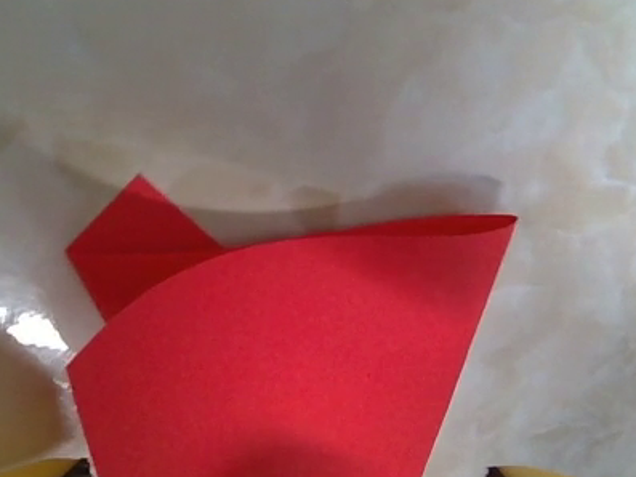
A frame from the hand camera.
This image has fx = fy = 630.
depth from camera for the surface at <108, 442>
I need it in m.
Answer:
0.092 metres.
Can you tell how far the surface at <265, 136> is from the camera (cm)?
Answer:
9.0 centimetres.
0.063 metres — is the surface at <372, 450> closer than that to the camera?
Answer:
No.
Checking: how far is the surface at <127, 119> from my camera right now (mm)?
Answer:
78 millimetres.
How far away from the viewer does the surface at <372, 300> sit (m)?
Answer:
0.111 metres.
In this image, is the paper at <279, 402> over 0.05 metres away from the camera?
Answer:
Yes.
